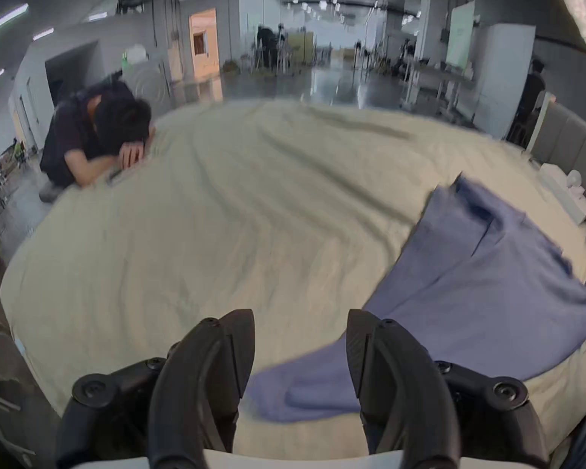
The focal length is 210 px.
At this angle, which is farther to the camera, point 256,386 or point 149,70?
point 149,70

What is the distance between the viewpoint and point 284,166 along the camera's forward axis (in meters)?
0.444

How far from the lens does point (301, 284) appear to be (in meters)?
0.267

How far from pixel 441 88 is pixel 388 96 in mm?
1502

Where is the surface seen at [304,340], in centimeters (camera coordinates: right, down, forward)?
(1.2, 11.8, 22.0)

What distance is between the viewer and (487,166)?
0.485 metres

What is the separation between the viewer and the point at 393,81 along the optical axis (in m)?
4.038

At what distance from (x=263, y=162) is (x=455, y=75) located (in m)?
3.558

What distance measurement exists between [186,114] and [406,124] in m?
0.951

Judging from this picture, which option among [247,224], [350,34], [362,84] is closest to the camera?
[247,224]

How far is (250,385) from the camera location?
0.188 meters

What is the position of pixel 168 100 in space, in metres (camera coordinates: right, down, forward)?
(-1.507, -1.540, 1.939)

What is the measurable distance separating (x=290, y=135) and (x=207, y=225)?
0.374 meters

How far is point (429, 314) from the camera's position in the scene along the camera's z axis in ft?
0.743

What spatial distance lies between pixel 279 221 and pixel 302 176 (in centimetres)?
13.3

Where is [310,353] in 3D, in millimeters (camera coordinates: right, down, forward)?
(17, 129, 210)

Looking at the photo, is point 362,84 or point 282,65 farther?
point 282,65

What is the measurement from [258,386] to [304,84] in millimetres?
4470

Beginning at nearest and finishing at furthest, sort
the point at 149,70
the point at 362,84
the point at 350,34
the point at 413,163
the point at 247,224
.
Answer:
the point at 247,224
the point at 413,163
the point at 149,70
the point at 362,84
the point at 350,34

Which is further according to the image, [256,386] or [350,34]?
[350,34]

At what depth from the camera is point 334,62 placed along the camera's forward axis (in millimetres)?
4878

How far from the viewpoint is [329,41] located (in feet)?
14.538

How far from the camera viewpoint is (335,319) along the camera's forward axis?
0.235 metres
